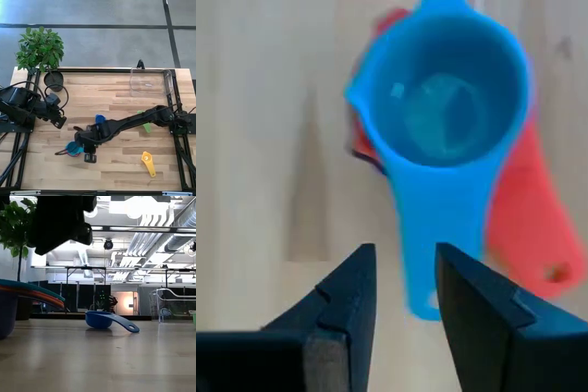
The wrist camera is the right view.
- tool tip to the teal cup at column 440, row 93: 10 centimetres.
